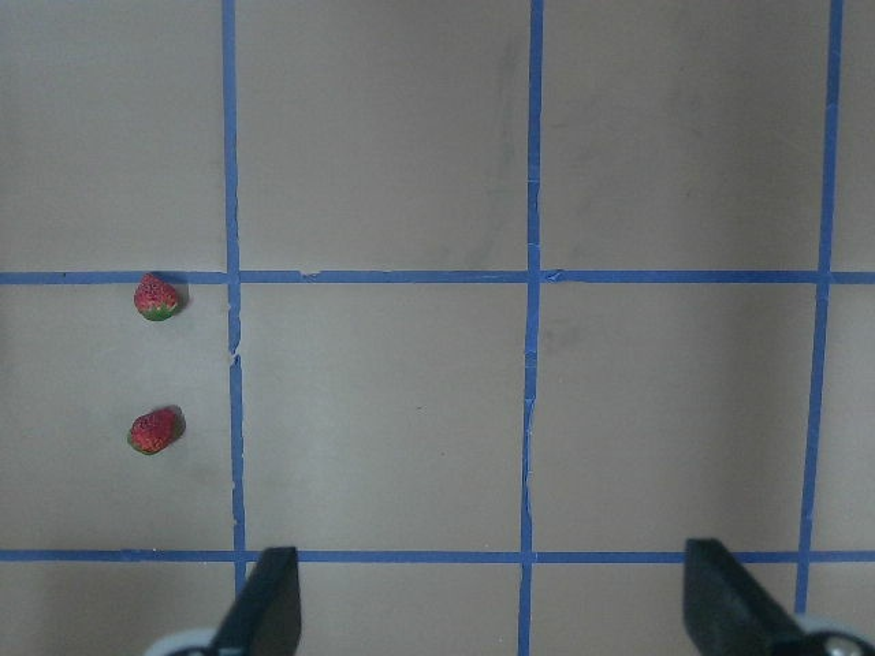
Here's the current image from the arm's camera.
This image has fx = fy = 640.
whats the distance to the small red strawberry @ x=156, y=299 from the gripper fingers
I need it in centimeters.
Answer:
41.6
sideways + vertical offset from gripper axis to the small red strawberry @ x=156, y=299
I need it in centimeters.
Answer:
23.6 left, 4.6 up
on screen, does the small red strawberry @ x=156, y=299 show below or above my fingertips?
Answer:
above
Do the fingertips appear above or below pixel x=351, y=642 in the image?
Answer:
above
